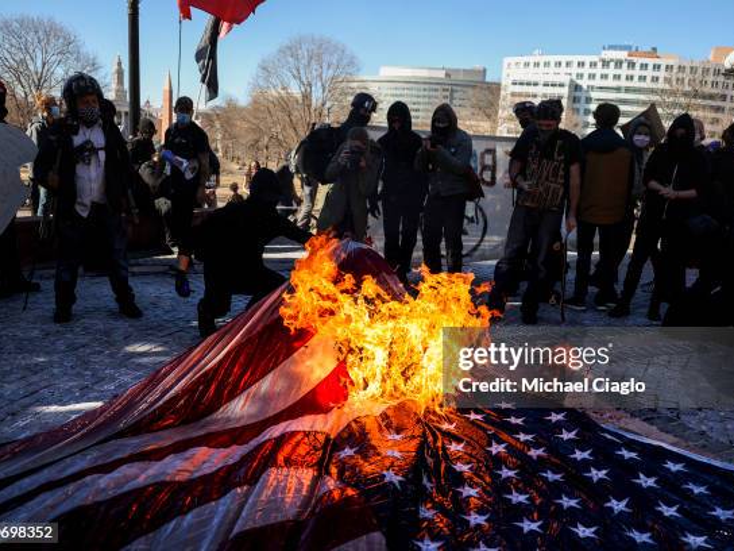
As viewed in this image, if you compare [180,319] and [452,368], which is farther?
[180,319]

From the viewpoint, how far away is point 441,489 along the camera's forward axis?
260 cm

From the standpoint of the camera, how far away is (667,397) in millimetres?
4554

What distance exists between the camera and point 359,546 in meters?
2.17

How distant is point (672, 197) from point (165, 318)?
16.0ft

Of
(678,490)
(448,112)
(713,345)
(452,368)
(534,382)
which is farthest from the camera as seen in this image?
(448,112)

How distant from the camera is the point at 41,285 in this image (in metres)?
7.12

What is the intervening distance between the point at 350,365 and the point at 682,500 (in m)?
1.55

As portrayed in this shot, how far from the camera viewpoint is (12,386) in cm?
425

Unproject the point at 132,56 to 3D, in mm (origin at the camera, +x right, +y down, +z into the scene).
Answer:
(-3126, -2928, 8819)

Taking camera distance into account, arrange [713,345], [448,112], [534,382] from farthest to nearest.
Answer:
[448,112]
[713,345]
[534,382]

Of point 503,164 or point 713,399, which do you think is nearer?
point 713,399

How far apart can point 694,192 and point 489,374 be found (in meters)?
3.50

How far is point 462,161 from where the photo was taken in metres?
6.79

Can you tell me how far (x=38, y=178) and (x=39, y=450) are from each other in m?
3.18

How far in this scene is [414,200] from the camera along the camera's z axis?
7249 mm

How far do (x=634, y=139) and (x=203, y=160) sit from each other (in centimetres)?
485

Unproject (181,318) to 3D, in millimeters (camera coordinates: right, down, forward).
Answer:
(-1712, 392, 6093)

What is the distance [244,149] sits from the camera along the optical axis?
56.9 meters

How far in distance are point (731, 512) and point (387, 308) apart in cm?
171

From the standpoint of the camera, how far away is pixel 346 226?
7.04m

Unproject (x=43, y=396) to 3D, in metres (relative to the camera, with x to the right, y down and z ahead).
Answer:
(-2.01, 0.75, 4.10)

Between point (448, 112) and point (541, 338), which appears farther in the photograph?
point (448, 112)
